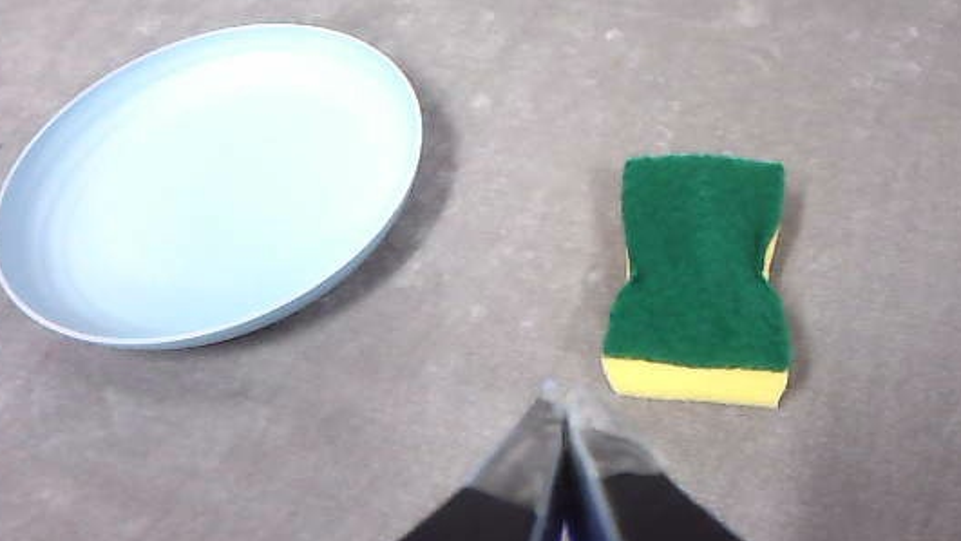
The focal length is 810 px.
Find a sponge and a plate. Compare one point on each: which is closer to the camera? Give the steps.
Sponge: pixel (699, 332), depth ≈ 29.6 cm
Plate: pixel (232, 169), depth ≈ 41.0 cm
Depths: 29.6 < 41.0
Answer: sponge
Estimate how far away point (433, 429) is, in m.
0.319
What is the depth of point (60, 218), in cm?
39.4
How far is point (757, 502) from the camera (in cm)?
29.0
